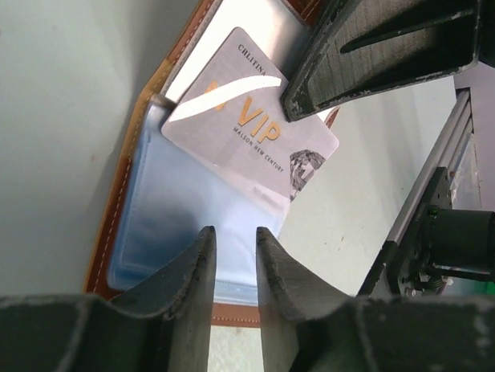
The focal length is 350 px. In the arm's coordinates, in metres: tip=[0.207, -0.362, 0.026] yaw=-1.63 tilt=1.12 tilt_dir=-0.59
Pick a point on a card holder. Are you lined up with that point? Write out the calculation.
Card holder: at (180, 199)
Going straight down, the gripper lands at: (204, 231)
Offset right in the image ≈ -0.014 m
Offset up in the image ≈ 0.015 m
Image right, in the arm's axes = (cos(yaw), sin(yaw)) = (cos(-1.63), sin(-1.63)) = (-0.059, -0.998)
Image up, in the arm's axes = (-sin(yaw), cos(yaw)) = (0.998, -0.059)
Move = offset right · image right + offset up · image up = -0.014 · (-0.059, -0.998) + 0.015 · (0.998, -0.059) = (0.016, 0.013) m
New position = tip + move = (0.207, -0.362) + (0.016, 0.013) = (0.223, -0.349) m
Length of the move = √(0.016² + 0.013²) = 0.021 m
Lined up (within 0.02 m)? 0.021 ≥ 0.02, so no
